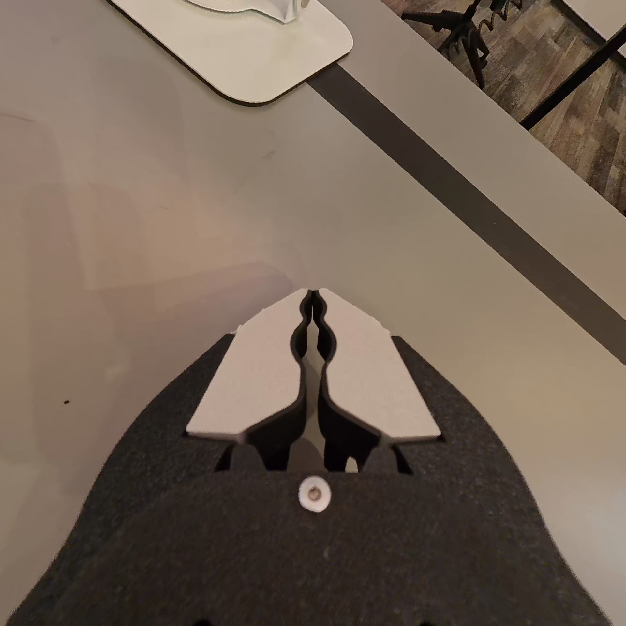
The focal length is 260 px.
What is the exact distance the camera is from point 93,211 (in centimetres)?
14.2

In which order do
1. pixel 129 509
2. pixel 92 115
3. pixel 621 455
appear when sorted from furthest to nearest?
pixel 621 455, pixel 92 115, pixel 129 509

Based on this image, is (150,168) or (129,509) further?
(150,168)

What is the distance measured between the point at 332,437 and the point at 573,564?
21.0 centimetres

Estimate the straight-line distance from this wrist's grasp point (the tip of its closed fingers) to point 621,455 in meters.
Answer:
0.261

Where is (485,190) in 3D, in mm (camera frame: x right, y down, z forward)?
(160, -114, 244)

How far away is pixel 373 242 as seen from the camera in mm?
190

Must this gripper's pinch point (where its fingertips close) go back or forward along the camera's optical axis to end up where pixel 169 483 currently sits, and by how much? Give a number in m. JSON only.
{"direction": "back", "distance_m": 0.089}

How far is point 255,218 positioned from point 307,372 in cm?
10.2

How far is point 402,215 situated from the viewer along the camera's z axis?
20.6 cm

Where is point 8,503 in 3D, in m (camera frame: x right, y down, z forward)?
(-0.118, 0.074, 0.102)

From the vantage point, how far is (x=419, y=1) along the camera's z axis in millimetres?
1841

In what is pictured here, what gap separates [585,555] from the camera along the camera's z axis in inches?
6.41

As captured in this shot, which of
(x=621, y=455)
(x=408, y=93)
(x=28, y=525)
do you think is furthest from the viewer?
(x=408, y=93)

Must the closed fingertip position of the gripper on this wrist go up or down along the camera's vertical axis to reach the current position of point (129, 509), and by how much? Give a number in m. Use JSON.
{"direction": "down", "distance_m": 0.048}

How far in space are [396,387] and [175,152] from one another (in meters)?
0.189

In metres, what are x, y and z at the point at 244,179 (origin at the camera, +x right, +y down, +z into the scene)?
(-0.046, -0.089, 0.175)

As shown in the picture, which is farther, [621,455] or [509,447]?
[621,455]

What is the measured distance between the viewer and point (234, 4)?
0.685 ft

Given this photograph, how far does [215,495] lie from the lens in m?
0.049

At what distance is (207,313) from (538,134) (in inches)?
102.06

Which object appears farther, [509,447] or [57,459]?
[509,447]

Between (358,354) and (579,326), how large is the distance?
254mm

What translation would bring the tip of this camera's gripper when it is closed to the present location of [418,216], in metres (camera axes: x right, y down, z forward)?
(0.084, -0.067, 0.067)

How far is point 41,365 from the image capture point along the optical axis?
117 millimetres

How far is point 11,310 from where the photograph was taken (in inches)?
4.71

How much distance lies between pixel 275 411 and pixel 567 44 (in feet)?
13.638
